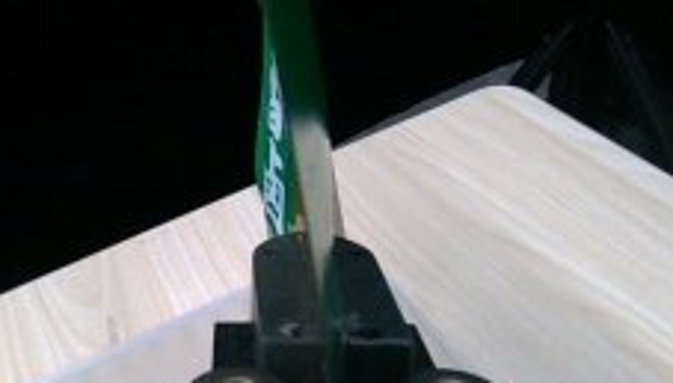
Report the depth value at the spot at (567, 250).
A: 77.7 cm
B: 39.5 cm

B: 39.5 cm

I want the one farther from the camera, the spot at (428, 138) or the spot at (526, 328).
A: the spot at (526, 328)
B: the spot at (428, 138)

B: the spot at (428, 138)

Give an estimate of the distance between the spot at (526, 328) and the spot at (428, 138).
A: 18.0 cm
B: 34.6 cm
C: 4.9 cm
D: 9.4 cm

A: 18.0 cm

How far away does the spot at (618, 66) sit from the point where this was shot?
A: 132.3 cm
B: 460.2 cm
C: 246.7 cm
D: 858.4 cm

A: 132.3 cm

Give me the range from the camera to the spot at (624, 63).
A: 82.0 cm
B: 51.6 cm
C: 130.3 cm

C: 130.3 cm

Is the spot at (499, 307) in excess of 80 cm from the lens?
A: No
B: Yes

A: No

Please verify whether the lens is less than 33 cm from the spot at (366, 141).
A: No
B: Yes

A: No

